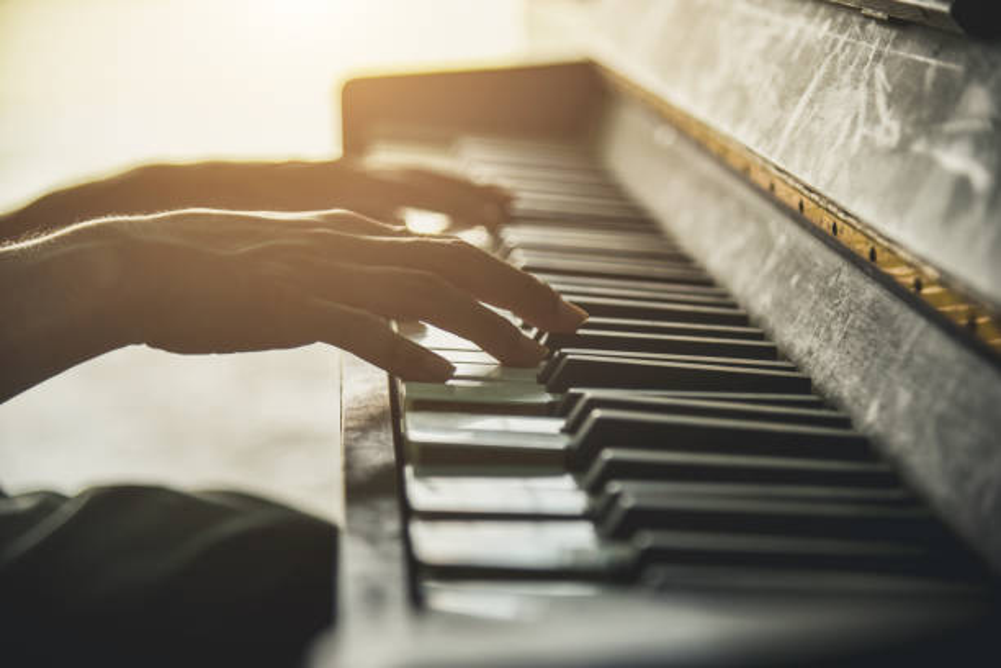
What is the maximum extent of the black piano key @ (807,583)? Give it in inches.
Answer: 3.5
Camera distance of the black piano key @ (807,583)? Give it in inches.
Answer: 17.6
